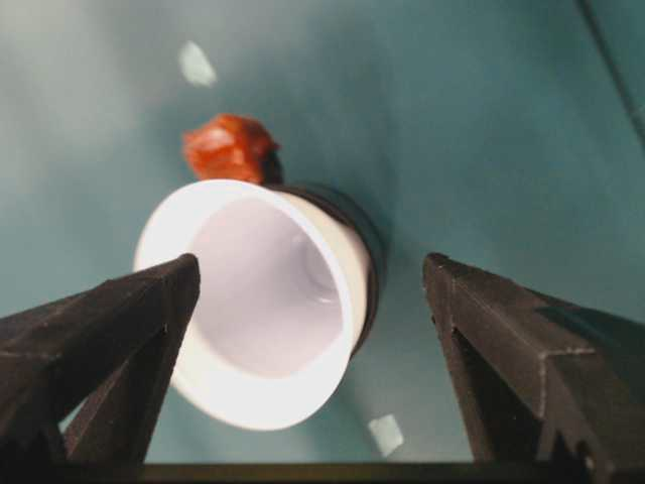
Relative to the camera, the spot at pixel (243, 178) is deeper than the spot at pixel (516, 345) by 13.8 cm.
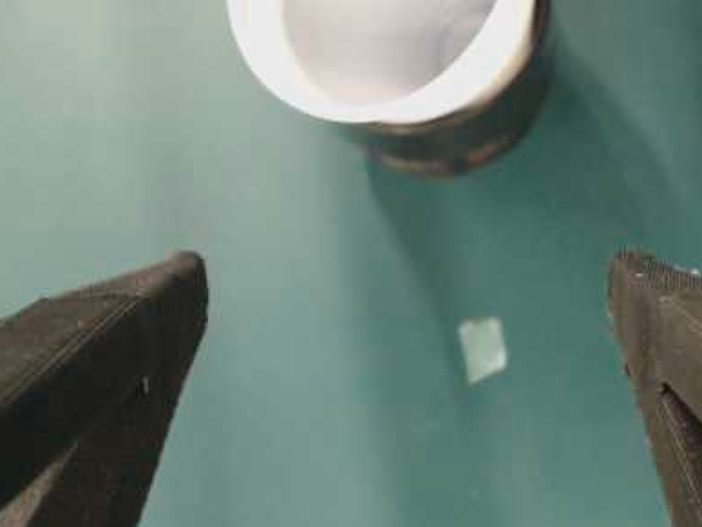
Relative to the camera, the spot at pixel (547, 522) is deeper than the spot at pixel (53, 502) by 22.3 cm.
